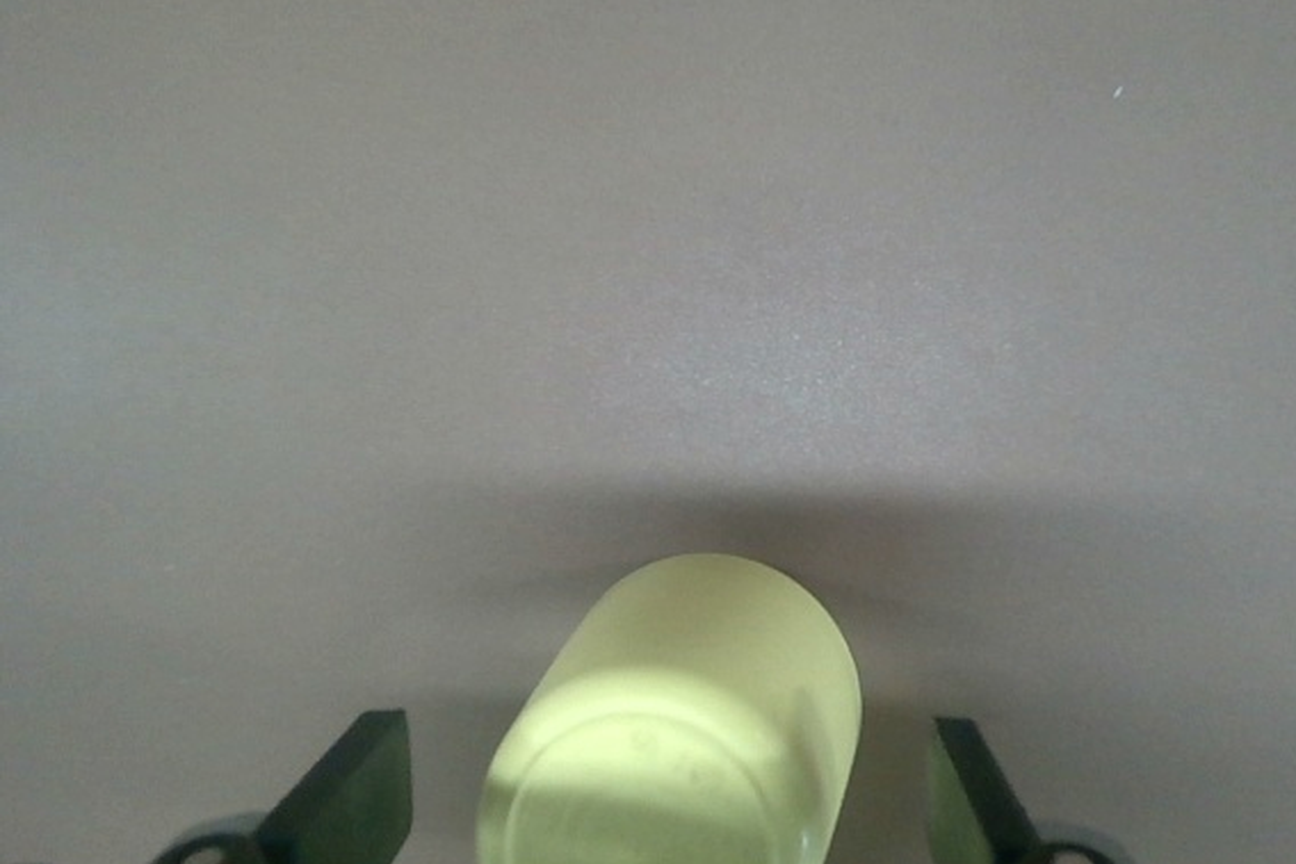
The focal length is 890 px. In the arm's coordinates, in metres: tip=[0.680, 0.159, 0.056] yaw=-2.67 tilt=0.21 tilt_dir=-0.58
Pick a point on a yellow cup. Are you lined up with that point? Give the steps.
Yellow cup: at (674, 769)
Spot straight below the gripper: (677, 739)
Offset right in the image ≈ 0.004 m
Offset up in the image ≈ 0.004 m
Image right, in the arm's axes = (cos(yaw), sin(yaw)) = (cos(-2.67), sin(-2.67)) = (-0.891, -0.454)
Image up, in the arm's axes = (-sin(yaw), cos(yaw)) = (0.454, -0.891)
Move = offset right · image right + offset up · image up = 0.004 · (-0.891, -0.454) + 0.004 · (0.454, -0.891) = (-0.002, -0.005) m
Target = tip + move = (0.680, 0.159) + (-0.002, -0.005) = (0.678, 0.154) m
Length of the move = √((-0.002)² + (-0.005)²) = 0.005 m
Lined up (within 0.02 m)? 0.005 < 0.02, so yes
